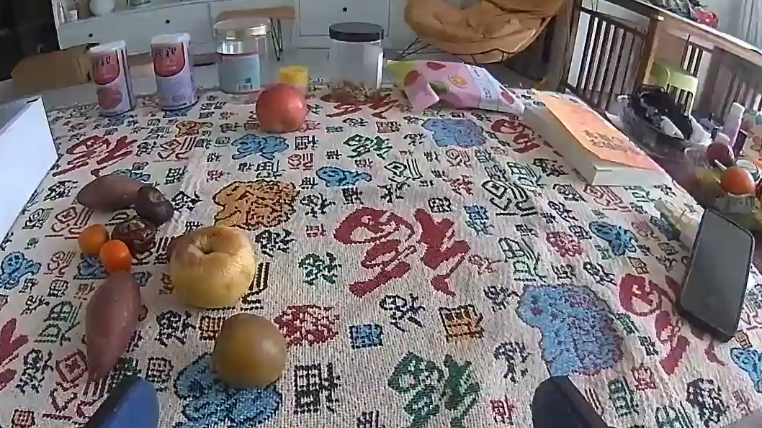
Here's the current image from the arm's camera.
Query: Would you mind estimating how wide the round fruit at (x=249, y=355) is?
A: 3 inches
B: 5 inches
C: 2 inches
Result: C: 2 inches
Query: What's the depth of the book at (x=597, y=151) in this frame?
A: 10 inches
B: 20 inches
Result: B: 20 inches
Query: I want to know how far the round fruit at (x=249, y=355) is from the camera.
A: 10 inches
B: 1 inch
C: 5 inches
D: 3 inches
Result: A: 10 inches
